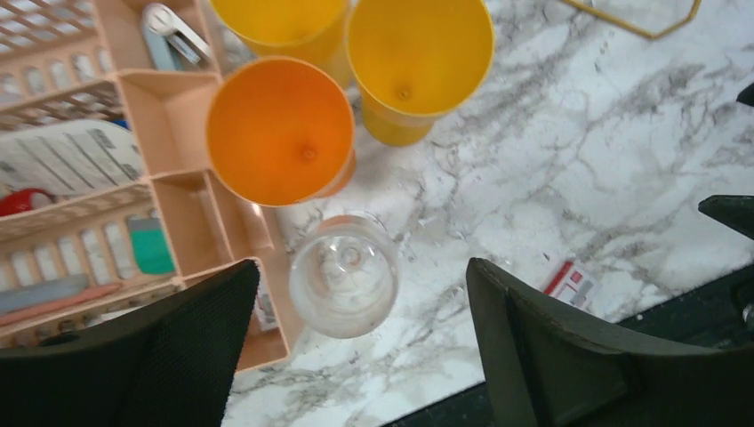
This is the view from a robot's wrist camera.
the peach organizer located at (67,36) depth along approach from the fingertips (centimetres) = 27.2
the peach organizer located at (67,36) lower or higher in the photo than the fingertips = higher
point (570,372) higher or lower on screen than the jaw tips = lower
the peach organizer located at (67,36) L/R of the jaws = left
